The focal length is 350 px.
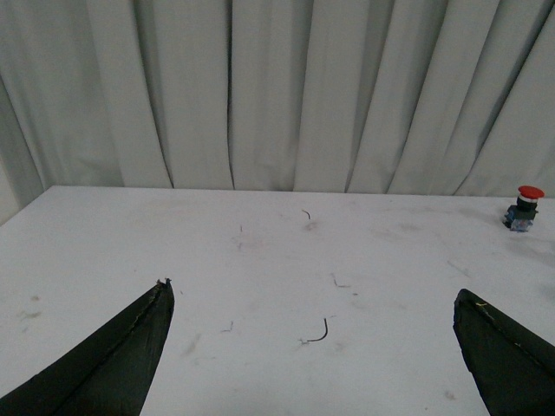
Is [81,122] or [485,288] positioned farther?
[81,122]

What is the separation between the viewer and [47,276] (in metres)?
0.47

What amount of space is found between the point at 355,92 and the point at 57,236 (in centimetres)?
53.8

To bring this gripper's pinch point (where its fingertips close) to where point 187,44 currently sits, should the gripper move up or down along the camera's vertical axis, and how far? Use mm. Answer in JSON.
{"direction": "up", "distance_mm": 281}

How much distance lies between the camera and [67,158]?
2.147 feet

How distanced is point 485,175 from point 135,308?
75.1 centimetres

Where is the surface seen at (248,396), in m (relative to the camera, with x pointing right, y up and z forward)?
(-0.029, -0.179, 0.333)

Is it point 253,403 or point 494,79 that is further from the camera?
point 494,79

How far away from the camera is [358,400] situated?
335 mm

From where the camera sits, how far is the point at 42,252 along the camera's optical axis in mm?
513

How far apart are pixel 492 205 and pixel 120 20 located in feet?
2.42

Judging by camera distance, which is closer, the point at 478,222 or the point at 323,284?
the point at 323,284

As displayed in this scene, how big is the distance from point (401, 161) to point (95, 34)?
55.5 cm

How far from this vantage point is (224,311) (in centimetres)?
42.5

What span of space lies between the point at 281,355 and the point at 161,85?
18.04 inches

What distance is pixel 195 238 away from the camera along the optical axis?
0.56 m

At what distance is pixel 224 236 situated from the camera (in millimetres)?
565

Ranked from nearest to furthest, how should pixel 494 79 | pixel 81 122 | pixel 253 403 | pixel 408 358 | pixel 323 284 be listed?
1. pixel 253 403
2. pixel 408 358
3. pixel 323 284
4. pixel 494 79
5. pixel 81 122

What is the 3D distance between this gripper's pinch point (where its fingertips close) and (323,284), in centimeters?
38.4

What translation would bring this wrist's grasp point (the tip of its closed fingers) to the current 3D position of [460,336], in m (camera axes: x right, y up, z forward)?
(0.043, -0.014, -0.005)

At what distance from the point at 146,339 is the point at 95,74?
61.1 centimetres

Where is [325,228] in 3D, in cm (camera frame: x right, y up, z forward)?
(8.1, -2.7, 59.6)

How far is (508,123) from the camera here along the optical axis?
60.6 cm

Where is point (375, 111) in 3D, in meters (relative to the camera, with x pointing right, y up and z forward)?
(0.167, 0.174, 0.591)

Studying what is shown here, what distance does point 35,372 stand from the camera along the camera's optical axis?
0.35 meters

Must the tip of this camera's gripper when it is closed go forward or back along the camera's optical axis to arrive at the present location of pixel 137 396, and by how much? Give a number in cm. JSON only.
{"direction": "back", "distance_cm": 2.0}

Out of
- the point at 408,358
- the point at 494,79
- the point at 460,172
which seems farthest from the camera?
the point at 460,172
